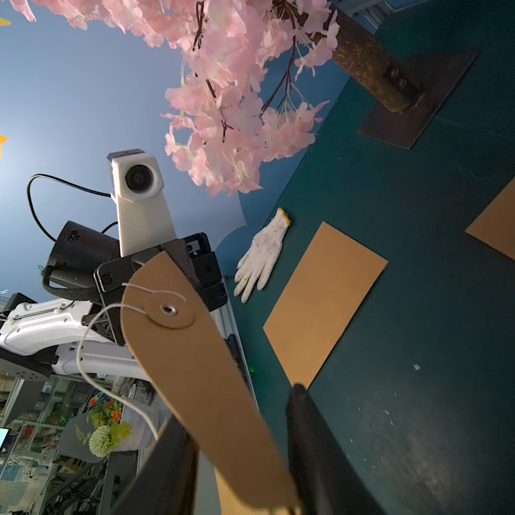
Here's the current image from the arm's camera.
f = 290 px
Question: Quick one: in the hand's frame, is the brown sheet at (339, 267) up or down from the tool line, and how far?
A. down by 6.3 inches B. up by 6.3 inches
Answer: A. down by 6.3 inches

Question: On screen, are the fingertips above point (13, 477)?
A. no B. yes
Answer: B. yes

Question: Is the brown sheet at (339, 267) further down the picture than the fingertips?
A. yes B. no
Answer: B. no

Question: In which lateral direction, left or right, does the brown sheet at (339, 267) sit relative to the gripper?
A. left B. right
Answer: B. right

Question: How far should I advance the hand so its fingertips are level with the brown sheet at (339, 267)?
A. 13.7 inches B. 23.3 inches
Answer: A. 13.7 inches

